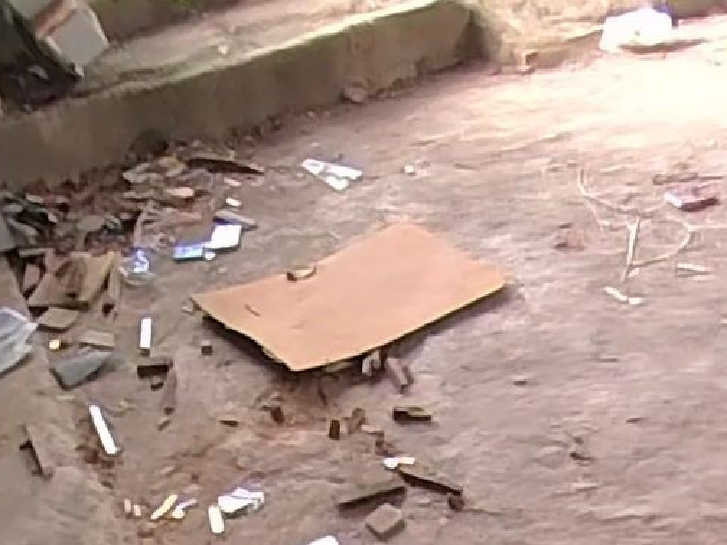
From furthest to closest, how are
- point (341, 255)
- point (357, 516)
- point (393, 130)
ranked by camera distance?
point (393, 130), point (341, 255), point (357, 516)

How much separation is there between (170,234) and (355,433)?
2.898 ft

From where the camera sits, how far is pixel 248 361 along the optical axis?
1658 millimetres

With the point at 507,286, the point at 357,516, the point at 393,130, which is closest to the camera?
the point at 357,516

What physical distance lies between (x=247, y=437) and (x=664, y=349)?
76.9 centimetres

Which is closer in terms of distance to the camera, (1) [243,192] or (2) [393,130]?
(1) [243,192]

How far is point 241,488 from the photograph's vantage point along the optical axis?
137.6 cm

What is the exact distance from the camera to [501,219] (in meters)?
2.084

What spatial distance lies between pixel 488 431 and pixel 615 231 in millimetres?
759

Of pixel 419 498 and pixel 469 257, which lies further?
pixel 469 257

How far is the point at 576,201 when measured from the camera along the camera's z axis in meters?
2.104

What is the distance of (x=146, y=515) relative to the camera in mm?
1340

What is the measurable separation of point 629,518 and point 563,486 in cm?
11.0

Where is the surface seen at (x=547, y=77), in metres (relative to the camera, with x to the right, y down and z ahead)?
(0.599, -0.636, 2.794)

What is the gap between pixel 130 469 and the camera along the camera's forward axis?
4.732ft

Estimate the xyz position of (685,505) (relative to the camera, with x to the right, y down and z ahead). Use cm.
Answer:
(47.7, 34.5, 126.1)

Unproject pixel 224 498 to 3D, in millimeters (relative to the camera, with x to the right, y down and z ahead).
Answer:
(-217, 352, 1359)

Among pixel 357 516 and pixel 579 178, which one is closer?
pixel 357 516

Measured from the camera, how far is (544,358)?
5.190 feet

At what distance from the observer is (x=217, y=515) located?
1.337m

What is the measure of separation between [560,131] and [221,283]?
42.37 inches

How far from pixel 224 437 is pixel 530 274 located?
0.759m

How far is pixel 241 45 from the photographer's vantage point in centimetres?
266.4
